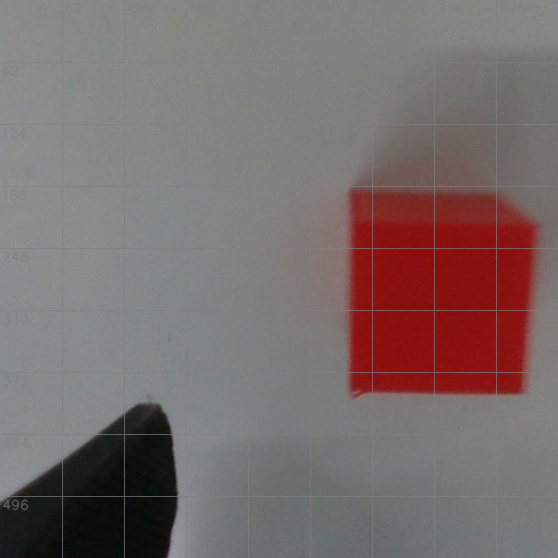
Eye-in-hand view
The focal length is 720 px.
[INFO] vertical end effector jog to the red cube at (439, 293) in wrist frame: 0.3 cm up.
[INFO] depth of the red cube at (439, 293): 18.4 cm.
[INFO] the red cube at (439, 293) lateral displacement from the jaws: 1.6 cm right.
